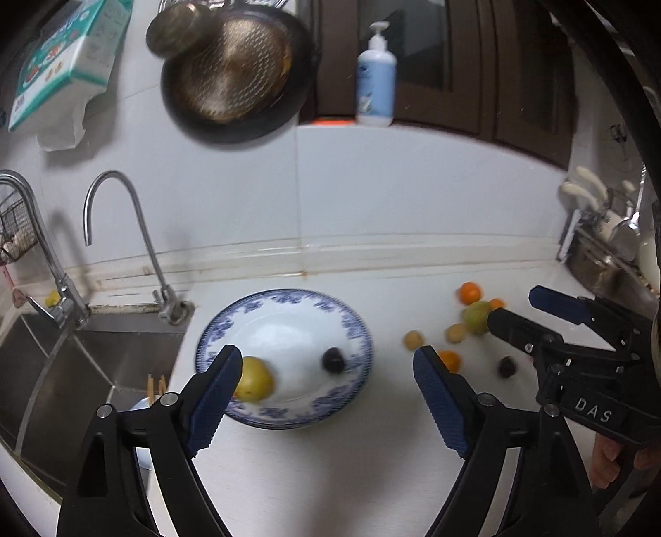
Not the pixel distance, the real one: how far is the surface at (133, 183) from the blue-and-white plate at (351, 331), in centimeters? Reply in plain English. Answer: Estimated: 42.5 centimeters.
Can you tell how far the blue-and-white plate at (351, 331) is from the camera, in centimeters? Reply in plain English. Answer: The depth is 32.0 centimeters.
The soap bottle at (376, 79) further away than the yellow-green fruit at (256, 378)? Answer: yes
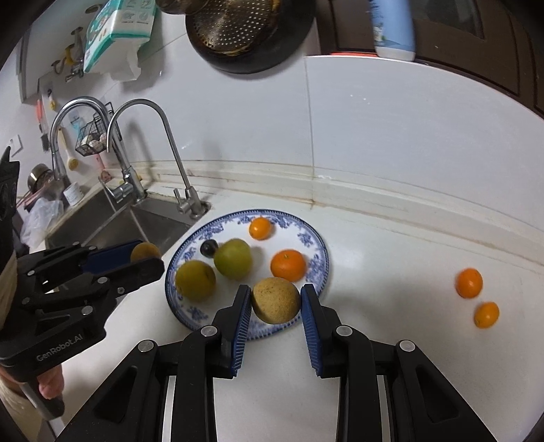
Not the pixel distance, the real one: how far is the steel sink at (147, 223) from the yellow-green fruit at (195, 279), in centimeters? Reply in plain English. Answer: Estimated: 30.4 centimeters.
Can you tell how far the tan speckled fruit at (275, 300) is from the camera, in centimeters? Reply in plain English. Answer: The depth is 10.4 centimeters.
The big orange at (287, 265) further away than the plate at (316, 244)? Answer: no
